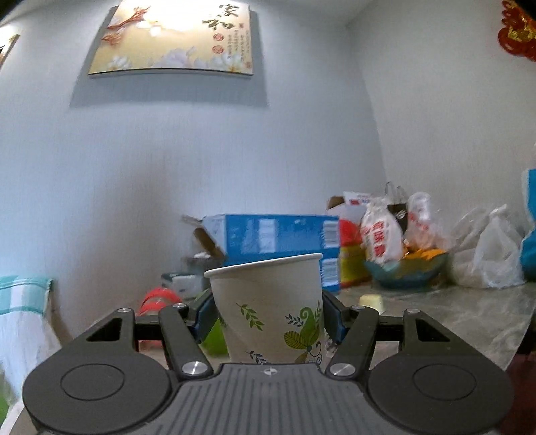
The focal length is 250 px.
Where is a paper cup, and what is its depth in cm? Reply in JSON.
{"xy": [268, 302], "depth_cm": 10.8}
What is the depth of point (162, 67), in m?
0.708
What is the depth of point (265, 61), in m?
0.892
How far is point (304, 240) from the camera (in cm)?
59.8
